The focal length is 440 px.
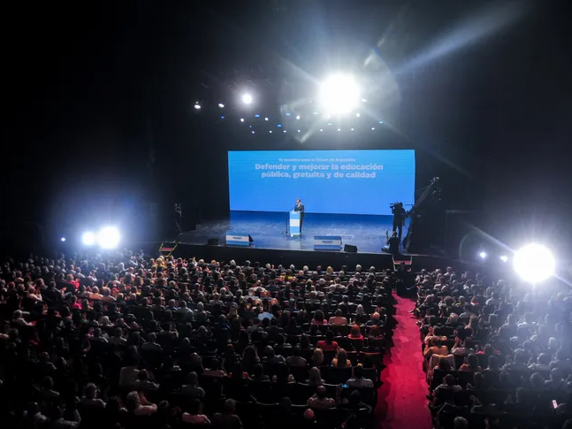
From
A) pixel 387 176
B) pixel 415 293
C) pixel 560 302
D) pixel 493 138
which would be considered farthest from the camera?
pixel 387 176

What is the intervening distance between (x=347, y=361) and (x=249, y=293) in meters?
4.54

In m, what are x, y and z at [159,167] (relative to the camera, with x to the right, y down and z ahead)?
(-5.87, -2.17, 20.32)

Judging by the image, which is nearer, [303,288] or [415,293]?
[303,288]

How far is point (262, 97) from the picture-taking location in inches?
647

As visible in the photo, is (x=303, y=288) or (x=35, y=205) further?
(x=35, y=205)

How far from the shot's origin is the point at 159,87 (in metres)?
17.4

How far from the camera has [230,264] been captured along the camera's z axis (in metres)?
14.7

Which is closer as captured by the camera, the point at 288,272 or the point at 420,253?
the point at 288,272

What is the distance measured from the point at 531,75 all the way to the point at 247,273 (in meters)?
11.7

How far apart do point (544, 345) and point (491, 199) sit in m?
10.7

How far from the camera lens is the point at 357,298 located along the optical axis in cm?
1104

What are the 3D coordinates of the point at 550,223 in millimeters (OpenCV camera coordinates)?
(9805, 328, 16352)

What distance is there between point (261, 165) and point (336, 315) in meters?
15.0

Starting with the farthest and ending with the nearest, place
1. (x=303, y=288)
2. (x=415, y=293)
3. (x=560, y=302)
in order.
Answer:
(x=415, y=293)
(x=303, y=288)
(x=560, y=302)

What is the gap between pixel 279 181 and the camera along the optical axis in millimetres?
23311

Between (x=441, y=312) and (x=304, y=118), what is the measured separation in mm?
12076

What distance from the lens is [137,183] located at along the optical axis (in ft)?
64.4

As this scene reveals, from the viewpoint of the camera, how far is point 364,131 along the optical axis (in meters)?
21.8

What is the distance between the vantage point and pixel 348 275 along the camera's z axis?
14586mm

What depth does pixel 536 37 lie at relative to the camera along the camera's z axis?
13336 mm

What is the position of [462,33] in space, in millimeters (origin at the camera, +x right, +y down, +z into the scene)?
(5302, -5436, 13202)

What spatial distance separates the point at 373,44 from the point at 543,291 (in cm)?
865
